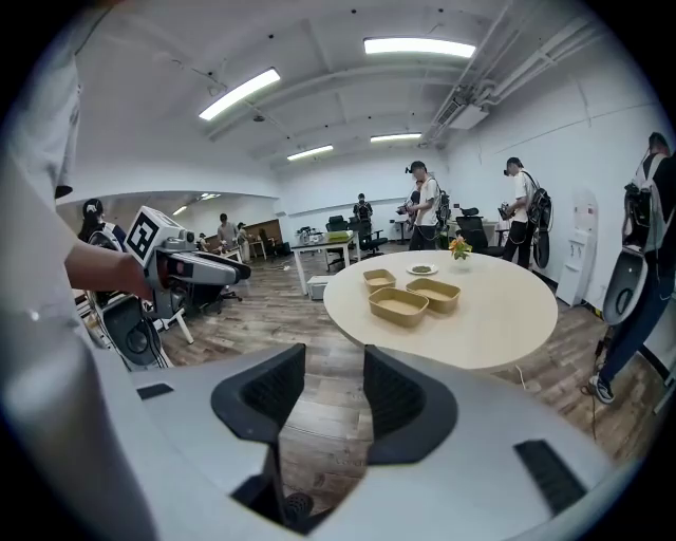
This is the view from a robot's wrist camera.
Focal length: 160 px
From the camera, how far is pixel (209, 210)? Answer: 4.66 metres
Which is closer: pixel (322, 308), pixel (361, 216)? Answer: Pixel (322, 308)
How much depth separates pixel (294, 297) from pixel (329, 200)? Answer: 2.82 metres
